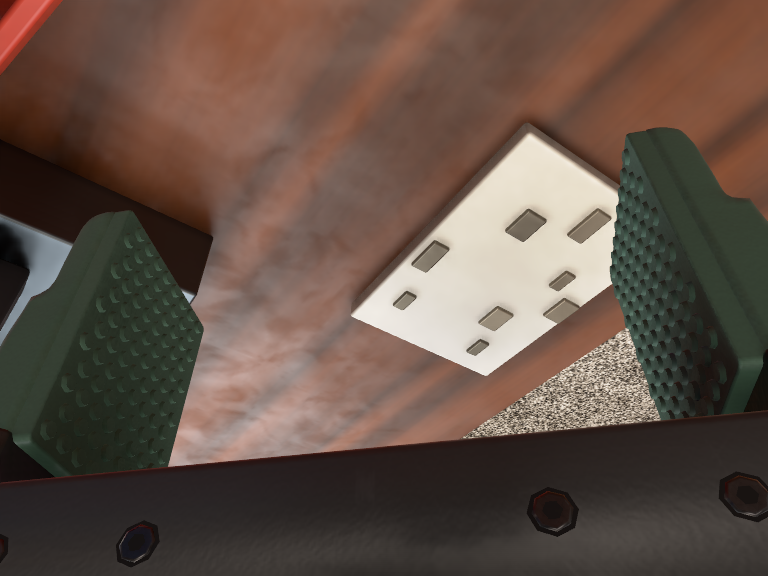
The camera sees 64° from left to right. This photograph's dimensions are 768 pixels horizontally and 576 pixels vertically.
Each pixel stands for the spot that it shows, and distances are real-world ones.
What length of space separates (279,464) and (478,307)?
0.343 m

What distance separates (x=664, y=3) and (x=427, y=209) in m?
0.154

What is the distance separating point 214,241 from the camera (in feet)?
1.245

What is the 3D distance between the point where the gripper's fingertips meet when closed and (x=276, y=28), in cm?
19.6

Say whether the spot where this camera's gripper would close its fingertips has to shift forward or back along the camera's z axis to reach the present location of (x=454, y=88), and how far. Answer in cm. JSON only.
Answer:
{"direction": "forward", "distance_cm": 17.5}

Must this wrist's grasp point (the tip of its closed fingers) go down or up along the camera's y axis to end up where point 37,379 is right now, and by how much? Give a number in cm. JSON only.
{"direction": "down", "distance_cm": 2.3}

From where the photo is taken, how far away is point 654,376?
110 mm

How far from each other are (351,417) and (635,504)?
0.474 meters

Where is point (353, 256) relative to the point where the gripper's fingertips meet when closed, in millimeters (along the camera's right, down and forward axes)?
(-19, -11, 257)

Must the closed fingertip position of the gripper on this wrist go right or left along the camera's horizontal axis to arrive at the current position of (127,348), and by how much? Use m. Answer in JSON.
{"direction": "left", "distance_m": 0.048}

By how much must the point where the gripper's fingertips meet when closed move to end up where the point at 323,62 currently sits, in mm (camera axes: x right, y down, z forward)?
(-29, -99, 166)

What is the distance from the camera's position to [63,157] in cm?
33.6

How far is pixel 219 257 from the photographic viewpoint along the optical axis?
389 mm

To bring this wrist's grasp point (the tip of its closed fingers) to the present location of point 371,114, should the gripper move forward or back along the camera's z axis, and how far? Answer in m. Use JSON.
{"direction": "forward", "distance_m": 0.186}

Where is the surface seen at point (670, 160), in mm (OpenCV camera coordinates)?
(47, -21, 102)

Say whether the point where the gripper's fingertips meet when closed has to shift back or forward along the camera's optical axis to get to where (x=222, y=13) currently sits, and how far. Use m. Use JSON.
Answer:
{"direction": "forward", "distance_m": 0.149}

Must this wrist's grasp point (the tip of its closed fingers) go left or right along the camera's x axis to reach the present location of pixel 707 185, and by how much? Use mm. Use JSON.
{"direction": "right", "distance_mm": 51}

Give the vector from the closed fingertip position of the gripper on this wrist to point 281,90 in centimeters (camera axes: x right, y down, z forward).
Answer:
(-5.1, -8.9, 17.6)

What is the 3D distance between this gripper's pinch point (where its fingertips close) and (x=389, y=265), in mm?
259

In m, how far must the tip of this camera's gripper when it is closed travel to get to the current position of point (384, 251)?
0.254
